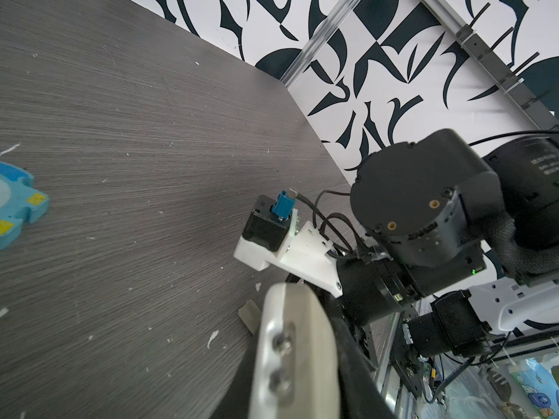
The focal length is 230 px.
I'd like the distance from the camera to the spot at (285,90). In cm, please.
Roughly 78.5 cm.
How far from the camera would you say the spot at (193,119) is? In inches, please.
Around 14.6 in.
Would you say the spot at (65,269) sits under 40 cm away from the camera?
yep
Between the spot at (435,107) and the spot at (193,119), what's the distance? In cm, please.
63.1 cm
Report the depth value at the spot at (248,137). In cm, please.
Roughly 45.3 cm.
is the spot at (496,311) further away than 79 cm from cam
nope
